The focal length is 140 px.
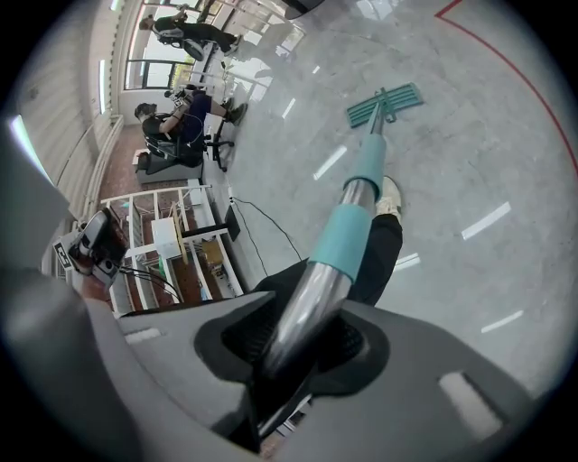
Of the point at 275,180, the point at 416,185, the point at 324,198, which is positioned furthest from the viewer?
the point at 275,180

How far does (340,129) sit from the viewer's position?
0.54 m

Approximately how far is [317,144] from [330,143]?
0.256 ft

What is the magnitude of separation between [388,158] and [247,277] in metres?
1.87

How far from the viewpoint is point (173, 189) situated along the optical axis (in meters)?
1.73

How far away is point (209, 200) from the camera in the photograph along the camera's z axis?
2.44 meters

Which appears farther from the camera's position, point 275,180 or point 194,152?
point 194,152

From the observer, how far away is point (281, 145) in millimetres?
828

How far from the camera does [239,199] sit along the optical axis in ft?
4.64

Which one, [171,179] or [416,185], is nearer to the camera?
[416,185]

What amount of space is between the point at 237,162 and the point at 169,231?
0.99m

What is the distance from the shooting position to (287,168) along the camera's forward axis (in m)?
0.84

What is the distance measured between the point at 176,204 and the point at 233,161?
5.344 feet

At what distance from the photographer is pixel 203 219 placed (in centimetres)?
235.5

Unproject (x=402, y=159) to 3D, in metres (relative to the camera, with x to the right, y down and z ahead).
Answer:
(0.426, -0.272, 0.410)

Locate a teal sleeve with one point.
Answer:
(348, 239)

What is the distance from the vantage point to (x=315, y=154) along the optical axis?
2.208 ft

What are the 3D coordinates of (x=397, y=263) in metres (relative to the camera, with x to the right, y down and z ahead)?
(0.456, 0.154, 0.495)
